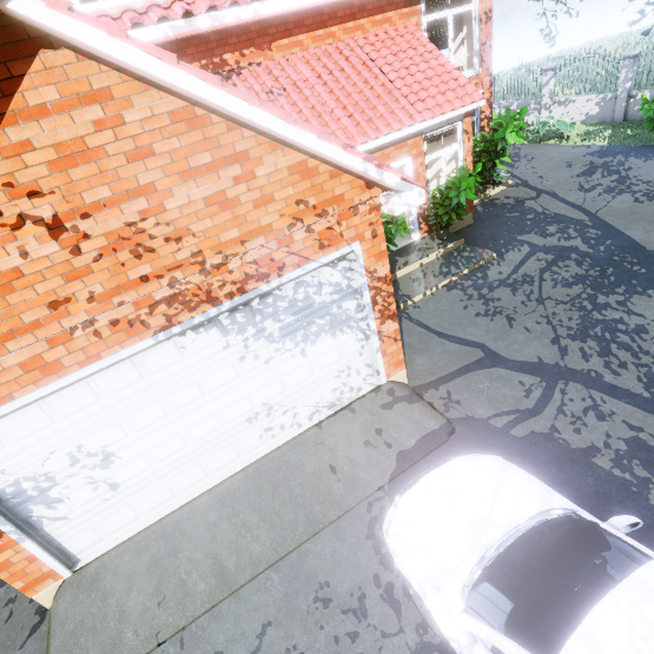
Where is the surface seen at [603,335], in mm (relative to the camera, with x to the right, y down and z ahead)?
(4738, 135, 6602)

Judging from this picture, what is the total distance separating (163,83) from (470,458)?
4.91 metres

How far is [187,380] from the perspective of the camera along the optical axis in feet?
15.4

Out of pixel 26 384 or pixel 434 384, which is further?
pixel 434 384

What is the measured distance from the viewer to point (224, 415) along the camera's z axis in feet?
17.0

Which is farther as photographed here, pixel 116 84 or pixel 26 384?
pixel 26 384

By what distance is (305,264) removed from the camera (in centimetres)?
474

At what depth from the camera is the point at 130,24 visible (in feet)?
22.7

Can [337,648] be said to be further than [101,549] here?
No

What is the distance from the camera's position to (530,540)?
3453 millimetres

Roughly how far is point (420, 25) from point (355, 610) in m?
13.3

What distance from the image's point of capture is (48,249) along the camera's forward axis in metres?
3.35

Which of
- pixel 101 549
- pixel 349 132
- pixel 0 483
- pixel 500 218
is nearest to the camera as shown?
pixel 0 483

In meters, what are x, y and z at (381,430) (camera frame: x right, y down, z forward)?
(0.81, 1.56, 5.76)

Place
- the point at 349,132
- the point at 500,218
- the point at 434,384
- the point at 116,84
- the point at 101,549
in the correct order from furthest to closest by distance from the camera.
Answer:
the point at 500,218 > the point at 349,132 > the point at 434,384 > the point at 101,549 > the point at 116,84

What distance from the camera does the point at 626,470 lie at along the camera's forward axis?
15.5 feet

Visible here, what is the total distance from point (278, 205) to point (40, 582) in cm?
550

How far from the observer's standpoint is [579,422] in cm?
537

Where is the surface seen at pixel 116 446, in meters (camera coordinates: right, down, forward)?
(-2.58, 1.45, 4.56)

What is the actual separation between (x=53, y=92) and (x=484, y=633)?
5.41 metres

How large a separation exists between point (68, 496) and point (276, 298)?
11.4 feet

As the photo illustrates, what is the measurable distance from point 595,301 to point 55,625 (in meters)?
9.79

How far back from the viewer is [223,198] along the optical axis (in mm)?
3930
